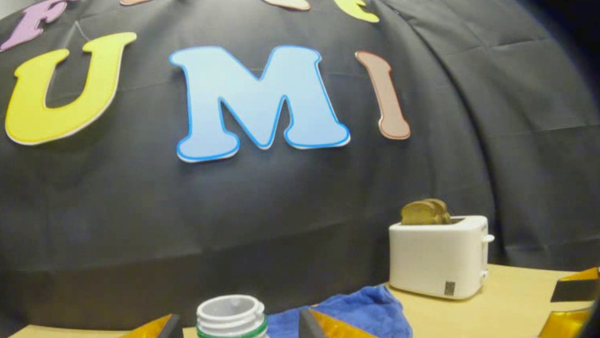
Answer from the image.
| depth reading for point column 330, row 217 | 525 mm |
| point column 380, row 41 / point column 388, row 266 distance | 822 mm |
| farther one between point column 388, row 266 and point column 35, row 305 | point column 388, row 266 |
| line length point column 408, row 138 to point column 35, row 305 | 1047 mm |
